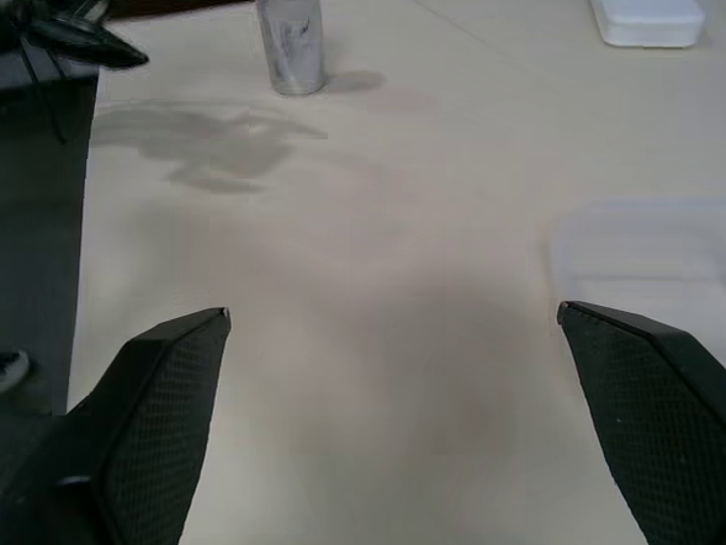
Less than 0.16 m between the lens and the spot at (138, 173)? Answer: no
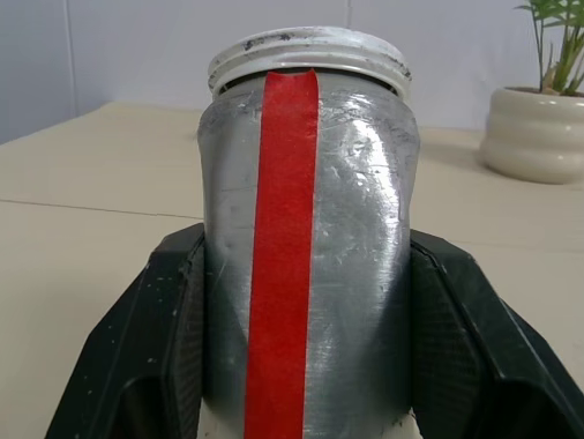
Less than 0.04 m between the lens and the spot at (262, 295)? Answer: no
